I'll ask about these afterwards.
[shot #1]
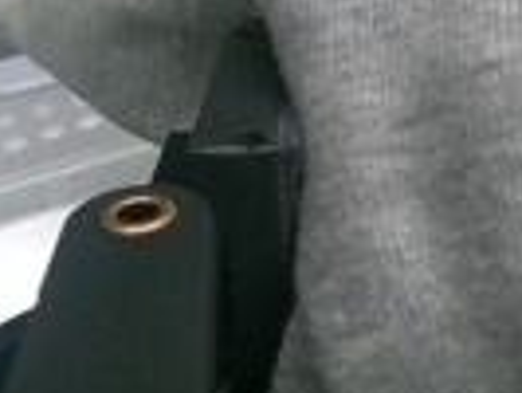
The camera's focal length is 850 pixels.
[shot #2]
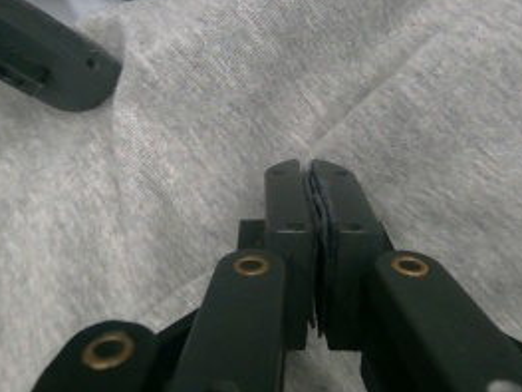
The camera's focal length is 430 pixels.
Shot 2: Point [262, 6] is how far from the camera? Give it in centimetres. Around 13.7 cm.
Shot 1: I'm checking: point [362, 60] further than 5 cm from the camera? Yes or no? Yes.
